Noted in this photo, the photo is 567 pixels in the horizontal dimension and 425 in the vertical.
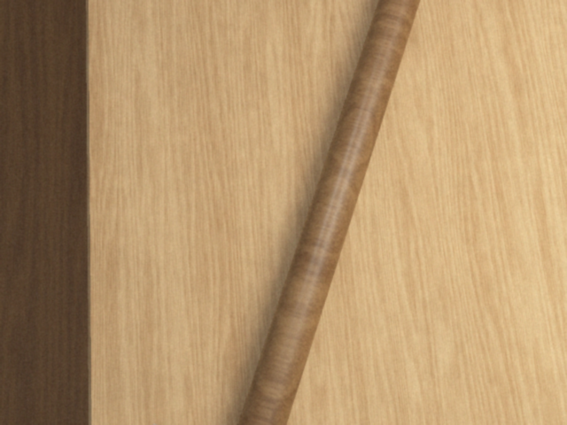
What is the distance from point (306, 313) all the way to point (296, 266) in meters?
0.028

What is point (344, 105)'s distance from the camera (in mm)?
598

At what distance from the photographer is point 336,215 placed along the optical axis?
0.565 metres

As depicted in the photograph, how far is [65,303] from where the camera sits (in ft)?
4.086

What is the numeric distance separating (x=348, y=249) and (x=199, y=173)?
0.329 ft

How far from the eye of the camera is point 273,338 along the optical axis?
0.542 m

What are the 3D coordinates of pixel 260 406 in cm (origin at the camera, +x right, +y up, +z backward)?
(-1.2, -10.2, -52.7)

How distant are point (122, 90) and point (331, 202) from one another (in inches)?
6.07

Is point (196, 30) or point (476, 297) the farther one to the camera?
point (196, 30)

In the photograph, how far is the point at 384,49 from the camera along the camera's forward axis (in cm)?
60.2

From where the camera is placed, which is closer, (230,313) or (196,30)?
(230,313)

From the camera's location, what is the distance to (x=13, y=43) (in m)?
1.376

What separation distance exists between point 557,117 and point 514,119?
2.7cm

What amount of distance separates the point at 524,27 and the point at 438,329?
207 mm

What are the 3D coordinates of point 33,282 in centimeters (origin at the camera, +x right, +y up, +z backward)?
(-31.2, -8.8, -125.5)

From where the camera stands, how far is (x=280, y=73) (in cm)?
62.5

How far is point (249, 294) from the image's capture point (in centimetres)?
57.5

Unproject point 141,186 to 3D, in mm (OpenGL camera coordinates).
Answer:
(-85, 16, -599)

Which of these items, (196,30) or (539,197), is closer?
(539,197)

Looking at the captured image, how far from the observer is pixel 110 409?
0.552 metres

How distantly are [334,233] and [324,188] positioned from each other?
0.091 feet
